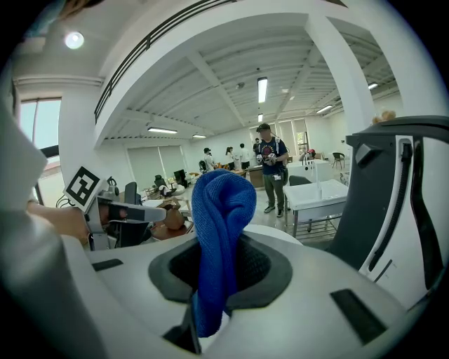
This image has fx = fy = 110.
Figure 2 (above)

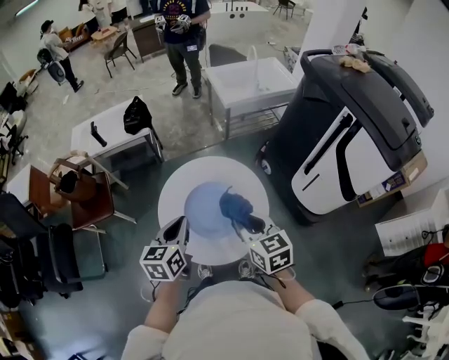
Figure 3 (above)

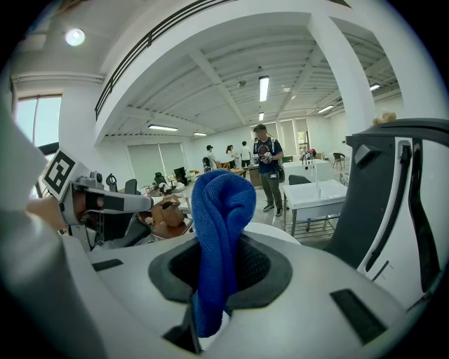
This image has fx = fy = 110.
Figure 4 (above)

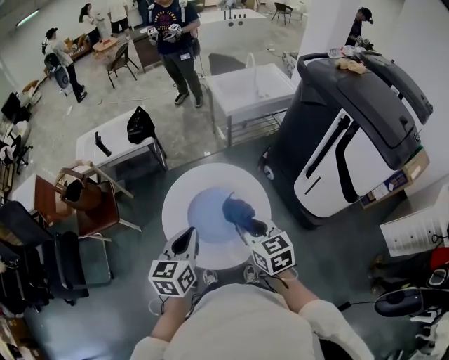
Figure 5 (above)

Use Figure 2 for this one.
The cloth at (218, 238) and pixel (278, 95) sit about 4.1 m from each other.
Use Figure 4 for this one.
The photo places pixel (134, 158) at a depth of 3.5 m.
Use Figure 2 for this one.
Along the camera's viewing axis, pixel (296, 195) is 0.9 m out.
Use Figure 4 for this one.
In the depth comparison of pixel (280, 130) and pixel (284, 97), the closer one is pixel (284, 97).
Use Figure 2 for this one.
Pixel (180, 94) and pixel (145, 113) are 1.1 m apart.
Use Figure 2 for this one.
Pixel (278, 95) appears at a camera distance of 2.7 m.
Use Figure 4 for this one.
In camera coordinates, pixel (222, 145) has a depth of 5.2 m.
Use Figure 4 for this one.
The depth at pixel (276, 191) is 1.7 m.
